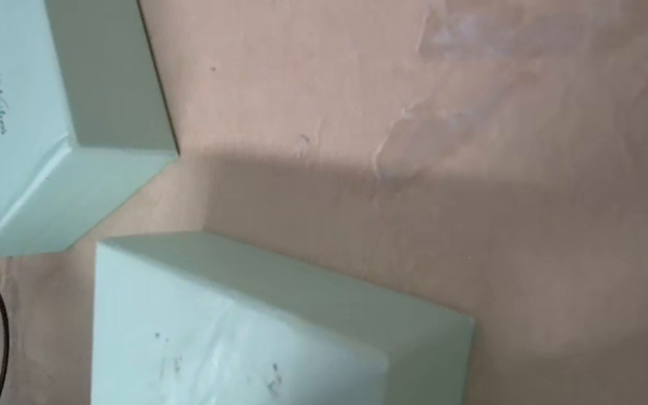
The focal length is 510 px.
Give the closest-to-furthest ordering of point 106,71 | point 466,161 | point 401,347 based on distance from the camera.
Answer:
point 401,347 → point 466,161 → point 106,71

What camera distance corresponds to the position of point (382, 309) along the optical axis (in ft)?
0.340

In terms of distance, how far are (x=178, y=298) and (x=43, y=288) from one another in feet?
0.534

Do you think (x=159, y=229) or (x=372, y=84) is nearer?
(x=372, y=84)

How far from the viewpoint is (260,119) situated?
0.146 m

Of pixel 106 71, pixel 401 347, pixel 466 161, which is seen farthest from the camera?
pixel 106 71

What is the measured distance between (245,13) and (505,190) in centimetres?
8.8

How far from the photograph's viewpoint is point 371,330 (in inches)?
3.58

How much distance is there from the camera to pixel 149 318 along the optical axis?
0.386ft

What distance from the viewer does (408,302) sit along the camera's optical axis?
4.36 inches

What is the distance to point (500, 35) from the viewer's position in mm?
105

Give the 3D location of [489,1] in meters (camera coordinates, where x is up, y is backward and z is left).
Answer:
(0.037, -0.106, -0.033)

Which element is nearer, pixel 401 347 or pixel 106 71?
pixel 401 347

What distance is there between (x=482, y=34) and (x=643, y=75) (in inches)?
1.20

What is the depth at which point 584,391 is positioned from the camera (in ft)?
0.313

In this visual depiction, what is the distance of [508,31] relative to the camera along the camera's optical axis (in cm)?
10.4

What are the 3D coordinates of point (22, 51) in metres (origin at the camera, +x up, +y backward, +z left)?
(0.043, -0.159, 0.094)

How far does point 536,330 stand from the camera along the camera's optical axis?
0.330 feet

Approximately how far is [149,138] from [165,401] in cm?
7.9

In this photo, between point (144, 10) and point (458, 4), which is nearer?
point (458, 4)

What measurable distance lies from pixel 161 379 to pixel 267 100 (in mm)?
74

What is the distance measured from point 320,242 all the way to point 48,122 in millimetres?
88

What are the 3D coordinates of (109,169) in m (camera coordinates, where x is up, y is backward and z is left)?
(0.009, -0.159, 0.068)
